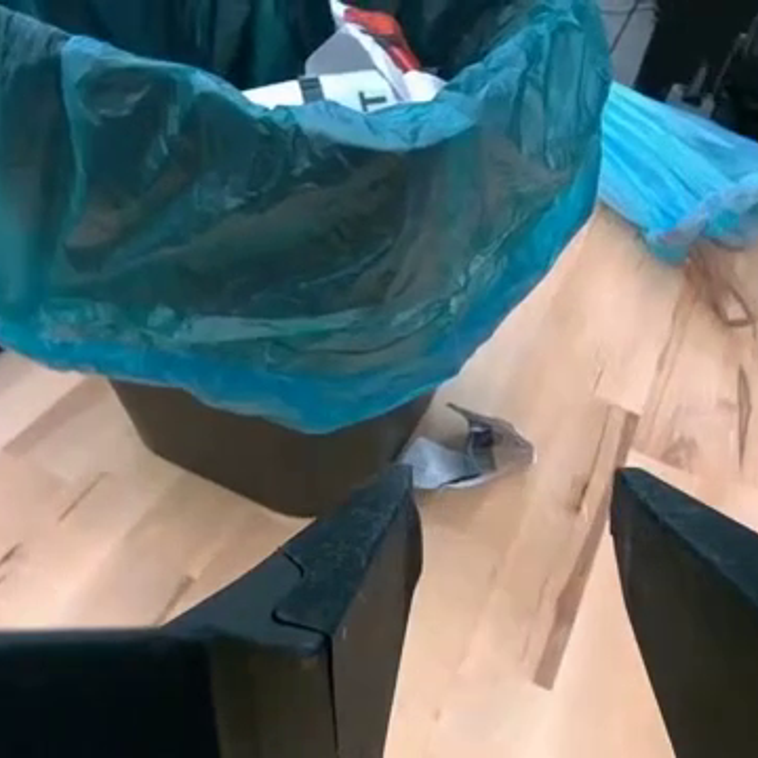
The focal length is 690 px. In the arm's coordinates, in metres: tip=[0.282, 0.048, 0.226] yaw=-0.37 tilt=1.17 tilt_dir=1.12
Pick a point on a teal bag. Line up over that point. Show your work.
Teal bag: pixel (266, 220)
Going straight down, the gripper lands: below the picture
Gap right in the picture ≈ -0.062 m
Gap up in the picture ≈ 0.104 m
Picture right, in the arm's axes = (cos(yaw), sin(yaw)) = (cos(-0.37), sin(-0.37)) = (0.932, -0.362)
Picture up, in the arm's axes = (-sin(yaw), cos(yaw)) = (0.362, 0.932)
Move = gap right × picture right + gap up × picture up = -0.062 × (0.932, -0.362) + 0.104 × (0.362, 0.932) = (-0.020, 0.119) m
New position = tip + move = (0.282, 0.048) + (-0.020, 0.119) = (0.262, 0.167) m
Distance to move = √((-0.020)² + 0.119²) = 0.121 m
Lined up to begin with (within 0.02 m)? 0.121 ≥ 0.02, so no
